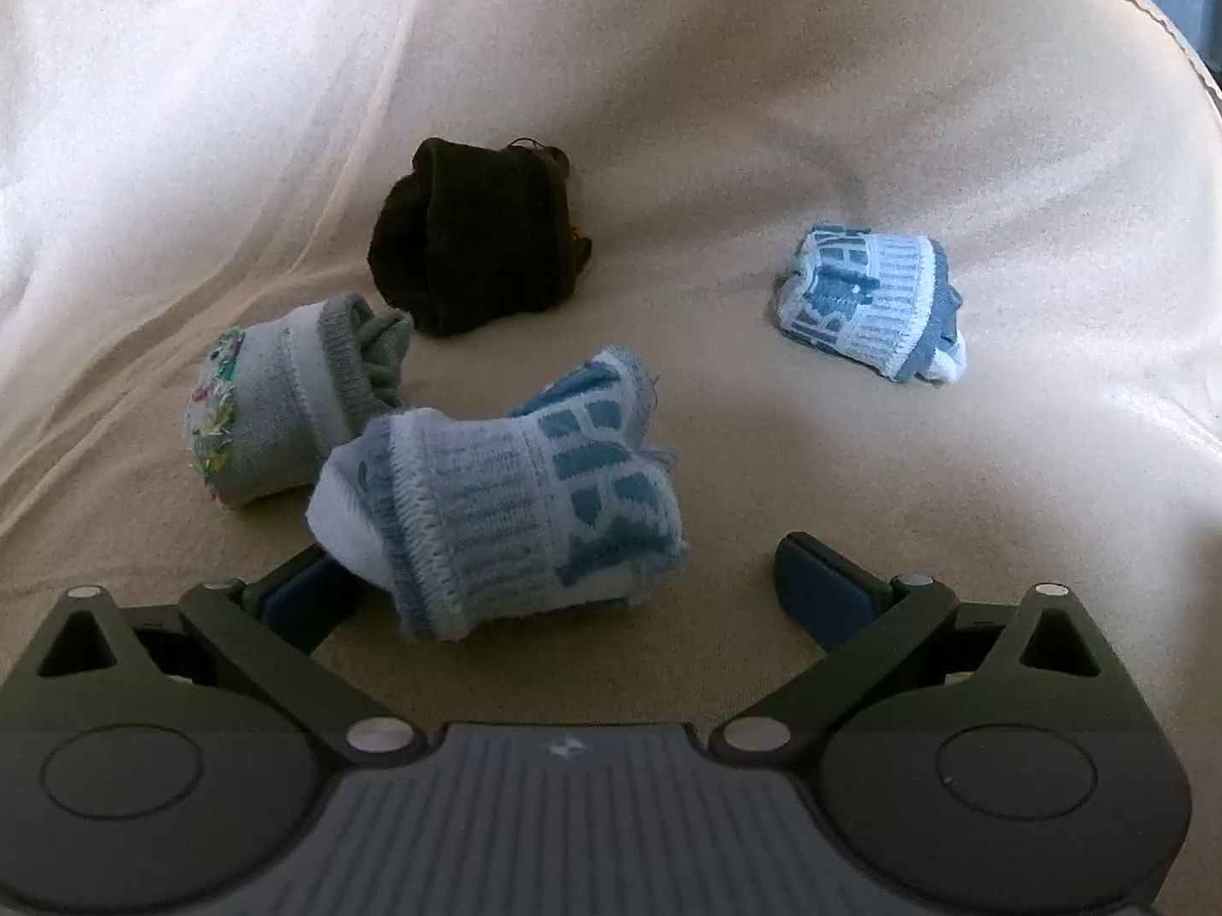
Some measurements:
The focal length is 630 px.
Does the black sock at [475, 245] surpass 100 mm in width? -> no
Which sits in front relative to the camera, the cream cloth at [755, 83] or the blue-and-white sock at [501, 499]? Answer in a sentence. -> Out of the cream cloth at [755, 83] and the blue-and-white sock at [501, 499], closest to the camera is the blue-and-white sock.
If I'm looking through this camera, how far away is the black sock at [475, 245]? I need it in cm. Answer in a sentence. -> The black sock at [475, 245] sits 24 cm from the camera.
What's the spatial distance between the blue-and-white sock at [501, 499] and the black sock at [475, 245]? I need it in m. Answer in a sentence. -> In the real scene, the blue-and-white sock at [501, 499] and the black sock at [475, 245] are separated by 0.14 m, point to point.
